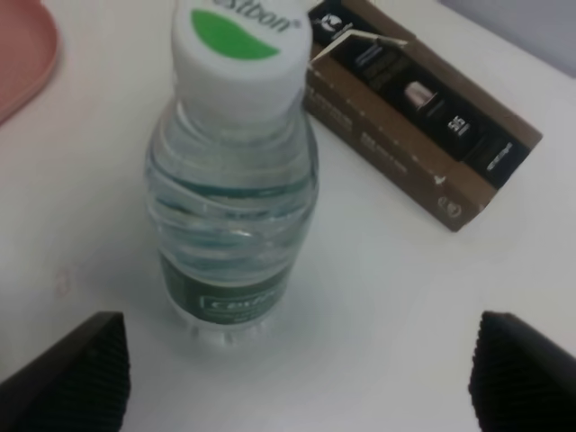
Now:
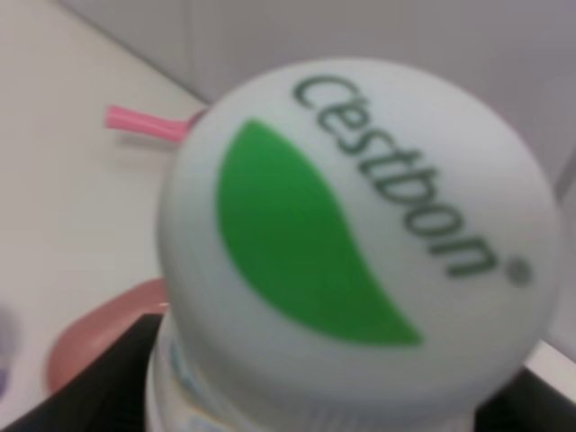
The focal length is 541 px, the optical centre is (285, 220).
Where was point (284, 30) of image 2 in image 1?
out of view
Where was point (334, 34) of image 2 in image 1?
out of view
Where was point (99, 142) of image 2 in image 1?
out of view
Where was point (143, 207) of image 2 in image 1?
out of view
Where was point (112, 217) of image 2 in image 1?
out of view
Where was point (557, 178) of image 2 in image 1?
out of view
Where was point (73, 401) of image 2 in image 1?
on the gripper
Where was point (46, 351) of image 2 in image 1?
out of view
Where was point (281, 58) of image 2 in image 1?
out of view
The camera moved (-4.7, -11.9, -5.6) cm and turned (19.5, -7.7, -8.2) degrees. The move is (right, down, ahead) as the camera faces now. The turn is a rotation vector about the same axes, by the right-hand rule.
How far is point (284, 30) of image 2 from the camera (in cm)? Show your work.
Same point in image 1: out of view, so can't triangulate
Estimated depth ≈ 49.2 cm
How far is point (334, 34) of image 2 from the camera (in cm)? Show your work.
Same point in image 1: out of view, so can't triangulate
Estimated depth ≈ 45.6 cm
